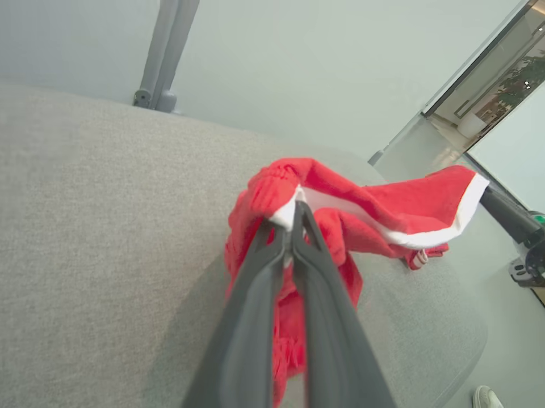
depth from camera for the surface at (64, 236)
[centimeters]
Around 22.3 centimeters.
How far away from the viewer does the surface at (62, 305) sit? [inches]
Looks like 7.7 inches.
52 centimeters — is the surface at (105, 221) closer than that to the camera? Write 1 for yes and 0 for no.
1
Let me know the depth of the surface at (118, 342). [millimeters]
That's 199 millimeters.
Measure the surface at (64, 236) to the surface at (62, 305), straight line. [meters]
Roughly 0.057 meters.
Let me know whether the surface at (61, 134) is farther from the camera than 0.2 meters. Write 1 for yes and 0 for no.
1
